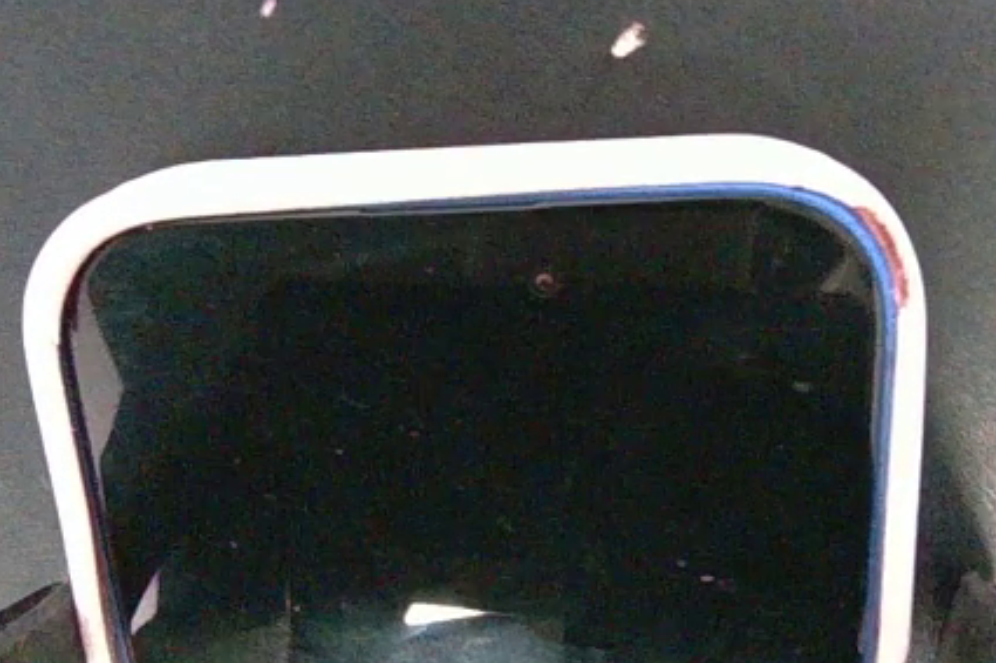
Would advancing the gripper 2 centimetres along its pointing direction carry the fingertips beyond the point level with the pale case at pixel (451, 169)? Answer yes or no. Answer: Yes
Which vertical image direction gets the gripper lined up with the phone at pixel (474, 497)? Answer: Up
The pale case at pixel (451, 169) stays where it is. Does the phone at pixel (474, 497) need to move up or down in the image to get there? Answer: Up
